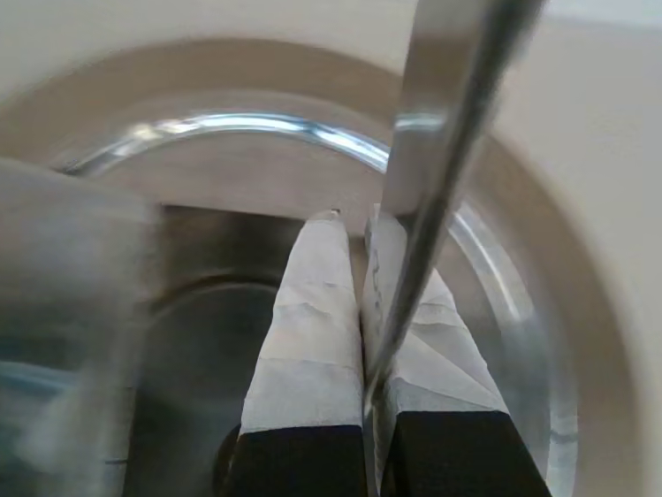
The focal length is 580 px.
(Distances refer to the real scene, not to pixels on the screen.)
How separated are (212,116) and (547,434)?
0.203m

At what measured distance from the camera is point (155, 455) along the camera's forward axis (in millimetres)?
216

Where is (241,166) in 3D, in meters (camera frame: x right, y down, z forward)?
(-0.041, -0.038, 0.264)

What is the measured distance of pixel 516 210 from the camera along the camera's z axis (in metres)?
0.281

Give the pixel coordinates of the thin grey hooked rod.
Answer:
(453, 94)

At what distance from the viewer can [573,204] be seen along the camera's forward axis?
286 millimetres

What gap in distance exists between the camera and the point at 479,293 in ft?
0.873

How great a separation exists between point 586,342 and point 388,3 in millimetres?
198

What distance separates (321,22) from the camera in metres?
0.298

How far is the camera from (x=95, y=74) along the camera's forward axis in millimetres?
266

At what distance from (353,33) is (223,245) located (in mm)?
134

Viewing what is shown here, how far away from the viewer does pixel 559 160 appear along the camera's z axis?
29.4 centimetres

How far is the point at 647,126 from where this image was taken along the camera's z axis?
0.304m

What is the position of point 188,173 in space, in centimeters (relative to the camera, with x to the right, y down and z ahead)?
(-6.5, -3.4, 25.8)

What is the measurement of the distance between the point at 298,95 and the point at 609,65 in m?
0.170
